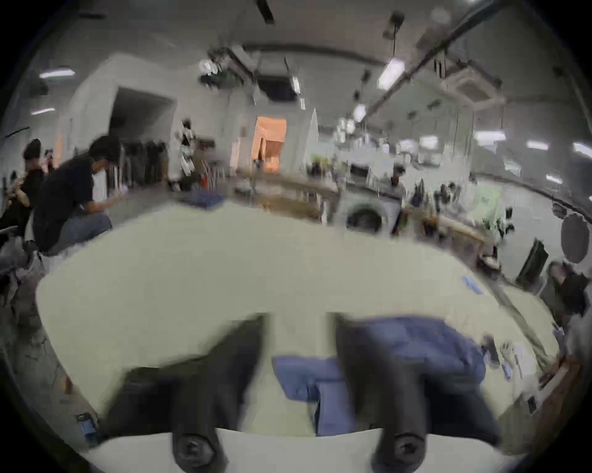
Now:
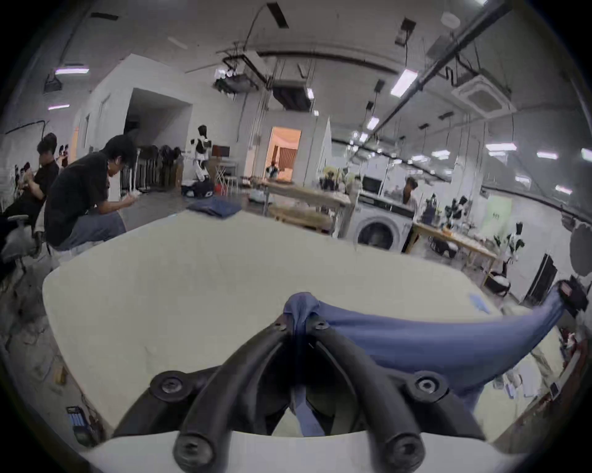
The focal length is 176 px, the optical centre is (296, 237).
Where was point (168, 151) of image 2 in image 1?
[153, 146]
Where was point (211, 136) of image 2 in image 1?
[196, 130]
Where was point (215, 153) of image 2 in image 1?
[200, 146]
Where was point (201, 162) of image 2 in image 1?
[186, 155]
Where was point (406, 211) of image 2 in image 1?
[394, 197]
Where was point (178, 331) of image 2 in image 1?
[168, 326]
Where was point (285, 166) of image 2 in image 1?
[271, 155]
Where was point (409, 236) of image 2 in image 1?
[397, 221]
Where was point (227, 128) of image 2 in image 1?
[212, 121]
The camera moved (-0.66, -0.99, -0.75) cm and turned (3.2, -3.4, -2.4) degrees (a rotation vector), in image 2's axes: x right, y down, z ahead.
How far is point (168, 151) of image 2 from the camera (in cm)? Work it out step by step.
In image 1: (153, 146)
Lens distortion: too large to triangulate
Estimated depth ≈ 326.5 cm
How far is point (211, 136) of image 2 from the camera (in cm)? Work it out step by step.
In image 1: (196, 130)
Lens distortion: too large to triangulate
Estimated depth ≈ 441.1 cm
